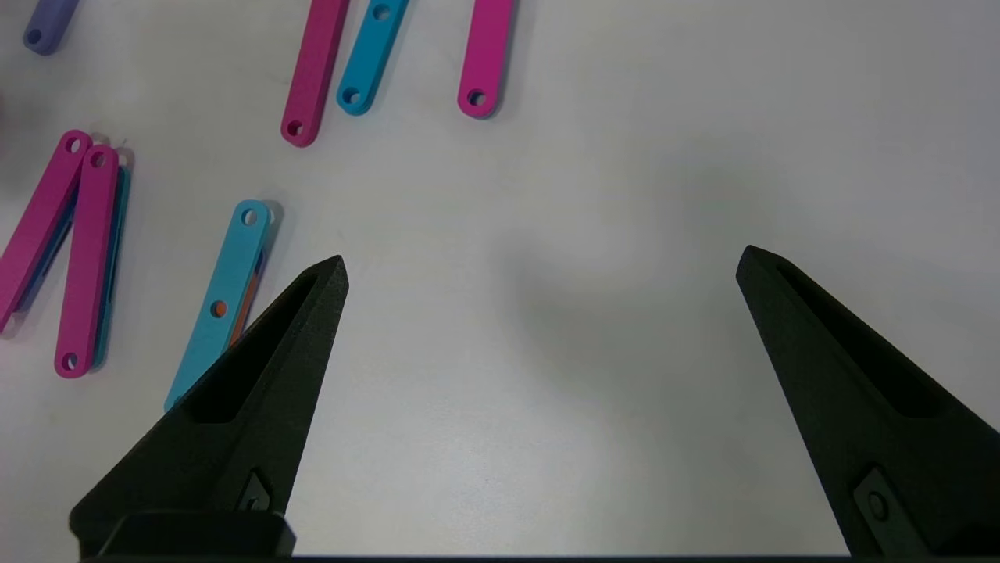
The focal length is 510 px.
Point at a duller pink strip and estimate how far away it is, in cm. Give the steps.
Location: (484, 67)
Endpoints: (465, 54), (505, 61)
Apparent size = sqrt((505 - 465)^2 + (61 - 54)^2) = 41 px
Physical size: about 2.1 cm
Depth = focal length * physical size / apparent size = 510 * 2.1 / 41 = 26.1 cm
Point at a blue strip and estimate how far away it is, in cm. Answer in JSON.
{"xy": [241, 251], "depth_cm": 26.2}
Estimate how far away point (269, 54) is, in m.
0.29
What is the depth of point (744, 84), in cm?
24.9
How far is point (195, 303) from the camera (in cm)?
27.5
